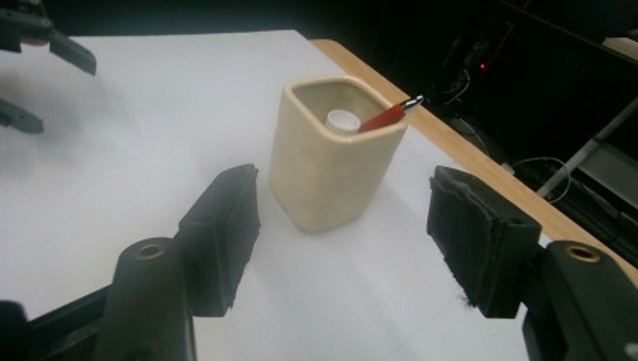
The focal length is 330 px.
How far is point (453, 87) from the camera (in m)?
1.768
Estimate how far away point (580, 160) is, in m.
1.333
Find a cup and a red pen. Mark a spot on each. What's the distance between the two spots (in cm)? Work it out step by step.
Cup: pixel (328, 158), depth: about 22.5 cm
Red pen: pixel (387, 115), depth: about 24.8 cm
Offset across the image: about 5.7 cm
Depth offset = 24.8 - 22.5 = 2.3 cm
Straight-line distance = sqrt(offset across the image^2 + depth offset^2) = sqrt(5.7^2 + 2.3^2) = 6.1 cm
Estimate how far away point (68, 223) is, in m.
0.247
